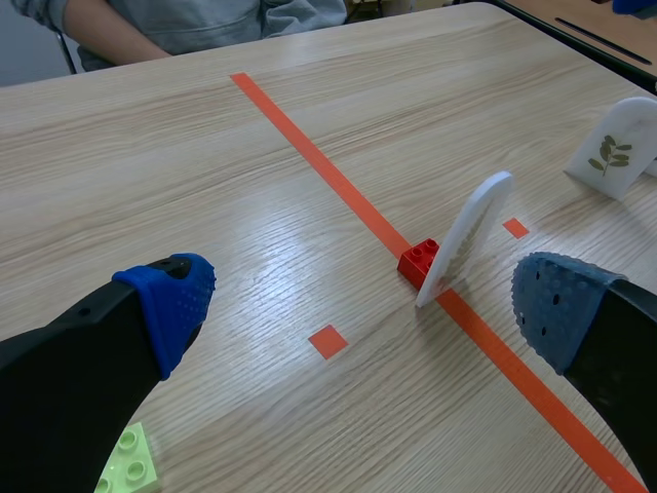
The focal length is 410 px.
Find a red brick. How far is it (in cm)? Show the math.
Position in the image: (420, 260)
Edges: (407, 279), (425, 240)
Size in the image = √((425 - 407)² + (279 - 240)²) = 43 px
True size ≈ 3.5 cm
Distance from the camera = focal length · true size / size in the image = 410 · 3.5 / 43 = 33.4 cm
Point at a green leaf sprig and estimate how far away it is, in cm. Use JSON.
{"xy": [613, 154], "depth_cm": 40.0}
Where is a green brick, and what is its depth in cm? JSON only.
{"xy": [128, 467], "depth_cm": 20.9}
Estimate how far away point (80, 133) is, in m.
0.368
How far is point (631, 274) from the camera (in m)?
0.359
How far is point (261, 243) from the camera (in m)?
0.321
